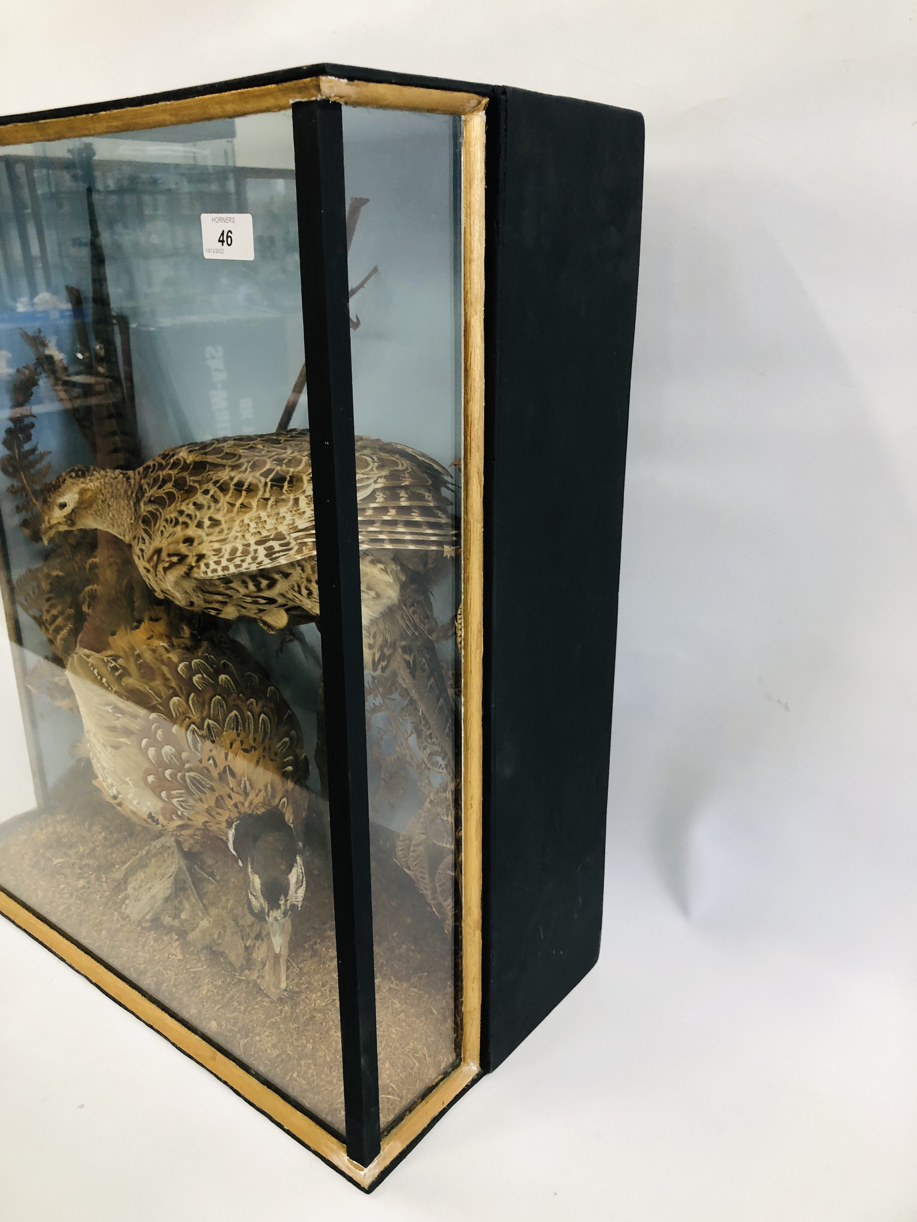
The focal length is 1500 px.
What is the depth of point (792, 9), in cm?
118.3
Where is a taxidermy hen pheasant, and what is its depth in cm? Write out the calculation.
Pixel: (269, 555)
Endpoints: (78, 467), (452, 702)
Size in pixels = √((452 - 78)² + (702 - 467)²) = 442 px
Real size ≈ 31.5 cm
Distance = focal length × real size / size in pixels = 1500 × 31.5 / 442 = 106.9 cm
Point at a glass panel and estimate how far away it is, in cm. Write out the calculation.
Pixel: (410, 569)
Endpoints: (402, 115), (417, 1090)
Size in pixels = √((417 - 402)² + (1090 - 115)²) = 975 px
Real size ≈ 68.7 cm
Distance = focal length × real size / size in pixels = 1500 × 68.7 / 975 = 105.7 cm
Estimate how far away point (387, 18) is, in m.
1.367
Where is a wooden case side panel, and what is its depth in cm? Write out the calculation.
Pixel: (555, 529)
Endpoints: (497, 1064), (562, 104)
Size in pixels = √((562 - 497)² + (1064 - 104)²) = 962 px
Real size ≈ 74.7 cm
Distance = focal length × real size / size in pixels = 1500 × 74.7 / 962 = 116.5 cm
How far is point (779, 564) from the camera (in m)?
1.352
